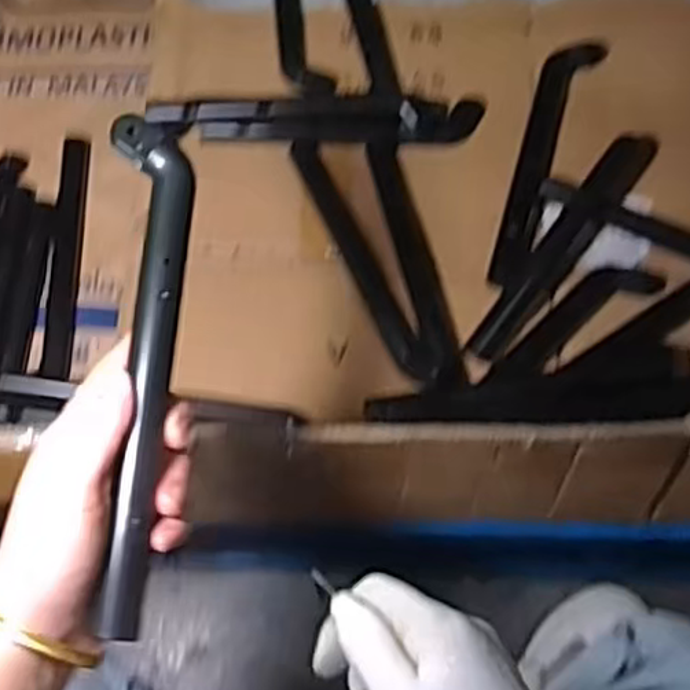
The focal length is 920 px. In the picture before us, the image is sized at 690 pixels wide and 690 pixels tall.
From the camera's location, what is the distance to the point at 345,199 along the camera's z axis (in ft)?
2.585

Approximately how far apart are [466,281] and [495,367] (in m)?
0.078

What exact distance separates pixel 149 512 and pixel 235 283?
367 mm

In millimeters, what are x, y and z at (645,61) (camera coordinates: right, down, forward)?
(260, -251, 820)

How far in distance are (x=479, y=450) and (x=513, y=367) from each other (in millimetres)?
136

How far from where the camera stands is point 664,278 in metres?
0.783

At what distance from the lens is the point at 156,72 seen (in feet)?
2.639

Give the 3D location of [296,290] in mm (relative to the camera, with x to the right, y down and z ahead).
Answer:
(-42, -47, 763)

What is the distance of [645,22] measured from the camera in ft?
2.695

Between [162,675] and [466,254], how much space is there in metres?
0.480

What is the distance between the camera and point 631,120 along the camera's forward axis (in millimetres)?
819

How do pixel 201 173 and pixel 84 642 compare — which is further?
pixel 201 173

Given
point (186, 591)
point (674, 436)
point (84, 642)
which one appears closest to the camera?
point (84, 642)

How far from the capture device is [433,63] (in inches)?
32.80

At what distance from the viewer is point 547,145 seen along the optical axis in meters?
0.808

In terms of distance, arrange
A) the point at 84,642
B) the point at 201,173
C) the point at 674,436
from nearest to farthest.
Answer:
the point at 84,642 < the point at 674,436 < the point at 201,173

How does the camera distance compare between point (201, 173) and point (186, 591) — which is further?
point (186, 591)

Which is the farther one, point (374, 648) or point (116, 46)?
point (116, 46)

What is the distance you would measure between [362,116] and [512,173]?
137mm

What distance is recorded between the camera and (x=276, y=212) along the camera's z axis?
78.5 cm

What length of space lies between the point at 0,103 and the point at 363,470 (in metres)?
0.486

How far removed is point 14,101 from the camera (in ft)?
2.664

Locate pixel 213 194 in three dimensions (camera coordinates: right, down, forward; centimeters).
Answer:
(-11.5, -13.1, 77.8)
